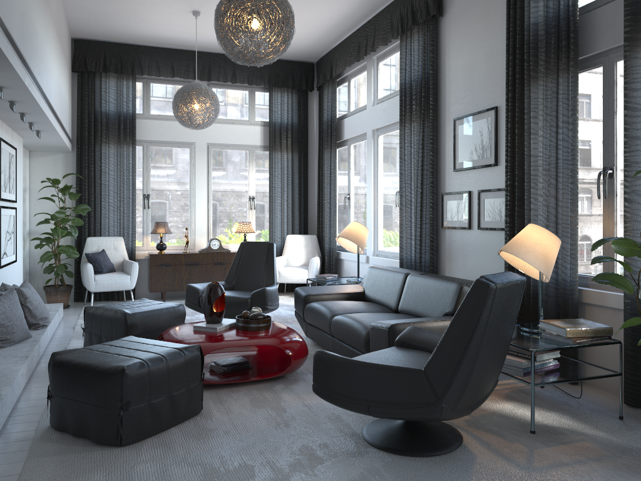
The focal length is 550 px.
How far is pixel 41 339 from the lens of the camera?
13.8 ft

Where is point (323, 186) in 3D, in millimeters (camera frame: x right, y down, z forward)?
(48, -443, 7710)

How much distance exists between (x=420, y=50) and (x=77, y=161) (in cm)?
441

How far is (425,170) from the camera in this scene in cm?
519

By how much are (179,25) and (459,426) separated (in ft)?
18.0

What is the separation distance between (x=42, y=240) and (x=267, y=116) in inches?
132

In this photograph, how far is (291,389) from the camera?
3.36 m

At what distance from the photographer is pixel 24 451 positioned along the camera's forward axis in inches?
98.7

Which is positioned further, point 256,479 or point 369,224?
point 369,224

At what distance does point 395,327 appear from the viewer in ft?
10.7

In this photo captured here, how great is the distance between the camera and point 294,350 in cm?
354

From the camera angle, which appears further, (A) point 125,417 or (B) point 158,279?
(B) point 158,279

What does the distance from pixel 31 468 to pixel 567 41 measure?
375 centimetres

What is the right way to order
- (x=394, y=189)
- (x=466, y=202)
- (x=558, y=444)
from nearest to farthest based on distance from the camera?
(x=558, y=444), (x=466, y=202), (x=394, y=189)

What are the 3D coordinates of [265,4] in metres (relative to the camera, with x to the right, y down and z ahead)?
(-0.32, -1.27, 3.28)

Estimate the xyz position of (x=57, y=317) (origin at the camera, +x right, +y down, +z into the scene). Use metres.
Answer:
(-2.54, 0.96, 5.37)

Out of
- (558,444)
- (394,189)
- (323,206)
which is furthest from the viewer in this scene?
(323,206)

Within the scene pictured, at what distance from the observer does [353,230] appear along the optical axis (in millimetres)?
5493

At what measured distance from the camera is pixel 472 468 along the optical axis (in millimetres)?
2328

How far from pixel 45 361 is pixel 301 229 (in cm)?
431

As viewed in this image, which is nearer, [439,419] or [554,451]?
[439,419]

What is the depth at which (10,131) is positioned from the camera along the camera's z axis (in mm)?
5140

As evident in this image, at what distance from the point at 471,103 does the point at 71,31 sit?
16.0 ft
